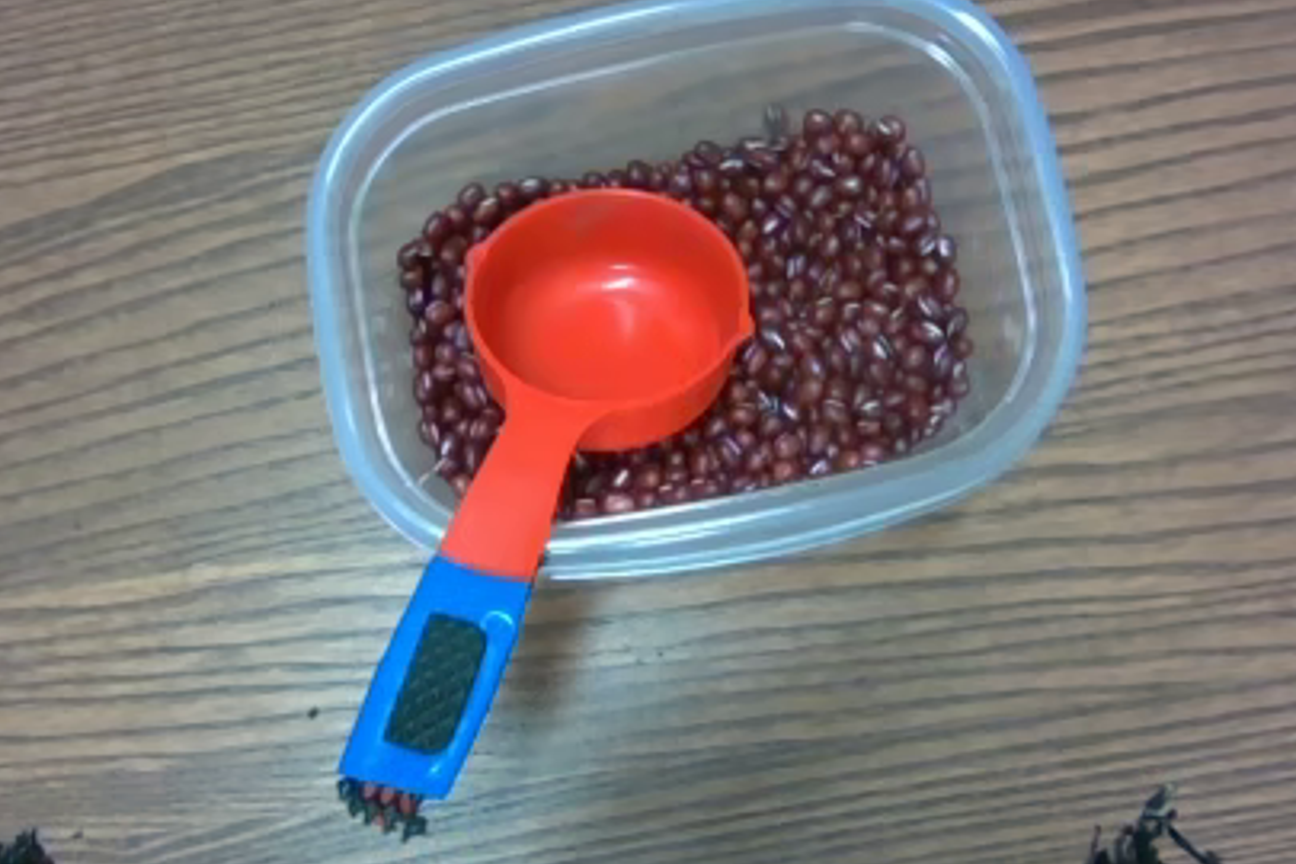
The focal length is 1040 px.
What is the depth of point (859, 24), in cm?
22.4
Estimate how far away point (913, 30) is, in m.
0.222
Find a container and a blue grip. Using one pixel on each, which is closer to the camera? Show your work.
Container: at (622, 81), depth ≈ 23.4 cm
Blue grip: at (459, 625), depth ≈ 20.0 cm
Comparison: 20.0 < 23.4
Closer: blue grip
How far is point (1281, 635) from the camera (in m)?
0.270
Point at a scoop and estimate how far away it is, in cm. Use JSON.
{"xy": [609, 315], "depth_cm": 26.1}
